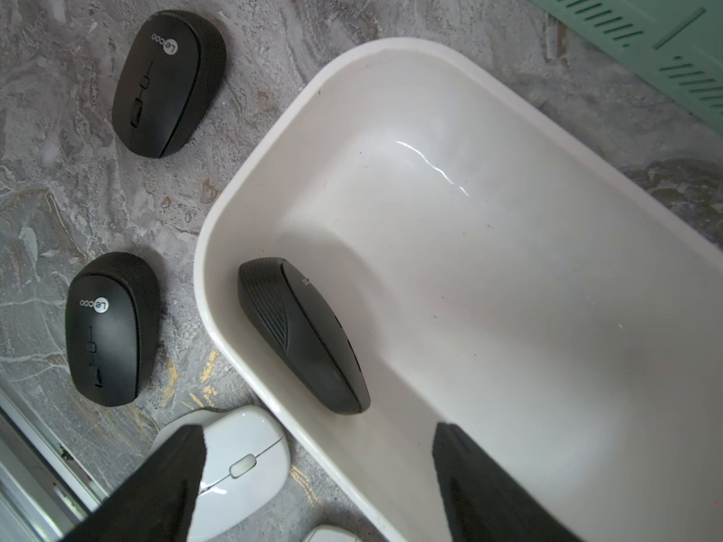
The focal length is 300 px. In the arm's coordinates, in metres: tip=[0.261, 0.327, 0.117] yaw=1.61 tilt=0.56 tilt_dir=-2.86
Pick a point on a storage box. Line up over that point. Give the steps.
Storage box: pixel (204, 281)
Spot straight below the gripper: (339, 390)
Error right in the image ≈ -0.065 m
Error up in the image ≈ 0.048 m
Image right, in the arm's axes = (cos(yaw), sin(yaw)) = (cos(1.61), sin(1.61)) = (-0.039, 0.999)
Image up, in the arm's axes = (-sin(yaw), cos(yaw)) = (-0.999, -0.039)
Move = error right × image right + error up × image up = -0.065 × (-0.039, 0.999) + 0.048 × (-0.999, -0.039) = (-0.045, -0.067) m
New position = tip + move = (0.261, 0.327) + (-0.045, -0.067) = (0.216, 0.260) m
Distance to move = √((-0.045)² + (-0.067)²) = 0.081 m
Lined up already (within 0.02 m)? 0.081 ≥ 0.02, so no
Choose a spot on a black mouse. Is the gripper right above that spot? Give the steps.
Black mouse: pixel (304, 338)
Spot straight below the gripper: (339, 390)
Error right in the image ≈ -0.016 m
Error up in the image ≈ 0.023 m
Image right, in the arm's axes = (cos(yaw), sin(yaw)) = (cos(1.61), sin(1.61)) = (-0.039, 0.999)
Image up, in the arm's axes = (-sin(yaw), cos(yaw)) = (-0.999, -0.039)
Move = error right × image right + error up × image up = -0.016 × (-0.039, 0.999) + 0.023 × (-0.999, -0.039) = (-0.022, -0.017) m
New position = tip + move = (0.261, 0.327) + (-0.022, -0.017) = (0.239, 0.310) m
Distance to move = √((-0.022)² + (-0.017)²) = 0.028 m
Lined up (within 0.02 m)? 0.028 ≥ 0.02, so no
